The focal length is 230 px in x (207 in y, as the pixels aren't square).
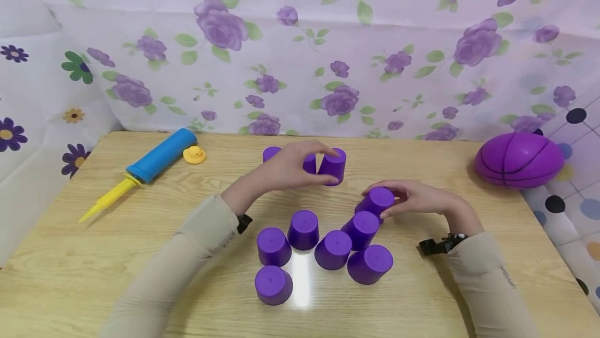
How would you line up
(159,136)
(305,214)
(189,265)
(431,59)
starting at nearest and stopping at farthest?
(189,265)
(305,214)
(431,59)
(159,136)

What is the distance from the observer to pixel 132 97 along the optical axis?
1.663ft

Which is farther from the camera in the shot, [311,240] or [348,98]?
[348,98]

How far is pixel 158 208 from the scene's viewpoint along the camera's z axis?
0.466m

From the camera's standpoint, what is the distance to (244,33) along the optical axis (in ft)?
1.326

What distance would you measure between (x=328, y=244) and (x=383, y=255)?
0.084 m

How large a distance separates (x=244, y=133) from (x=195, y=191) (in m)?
0.202

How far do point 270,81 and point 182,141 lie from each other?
0.847ft

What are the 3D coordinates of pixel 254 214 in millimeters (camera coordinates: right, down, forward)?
(-96, 101, 470)

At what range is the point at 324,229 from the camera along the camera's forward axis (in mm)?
463

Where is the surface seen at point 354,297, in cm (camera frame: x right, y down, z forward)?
(8.7, 23.2, 37.7)

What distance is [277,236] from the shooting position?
1.151 ft

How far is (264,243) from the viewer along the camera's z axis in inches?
13.54

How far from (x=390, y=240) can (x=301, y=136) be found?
0.340m

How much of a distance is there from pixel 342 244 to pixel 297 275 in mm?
117

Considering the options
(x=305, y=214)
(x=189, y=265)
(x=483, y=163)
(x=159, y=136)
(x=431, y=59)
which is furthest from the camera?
(x=159, y=136)

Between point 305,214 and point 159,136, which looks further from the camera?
point 159,136

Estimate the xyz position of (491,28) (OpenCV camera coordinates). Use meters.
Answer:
(0.329, -0.271, 0.399)

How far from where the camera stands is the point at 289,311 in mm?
365

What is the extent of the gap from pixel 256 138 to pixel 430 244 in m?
0.465

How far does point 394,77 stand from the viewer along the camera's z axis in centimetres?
47.2

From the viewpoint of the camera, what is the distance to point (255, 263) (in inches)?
16.43

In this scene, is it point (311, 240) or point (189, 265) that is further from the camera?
point (311, 240)
